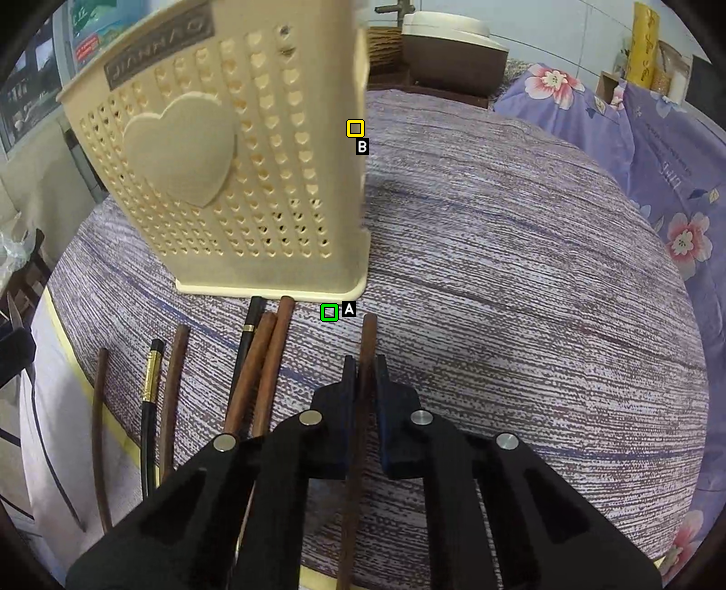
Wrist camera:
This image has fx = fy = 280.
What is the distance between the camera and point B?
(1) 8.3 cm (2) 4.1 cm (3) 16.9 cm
(1) 8.3 cm
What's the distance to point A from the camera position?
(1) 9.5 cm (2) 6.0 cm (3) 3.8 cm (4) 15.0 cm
(4) 15.0 cm
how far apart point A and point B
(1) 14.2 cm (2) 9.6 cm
(2) 9.6 cm
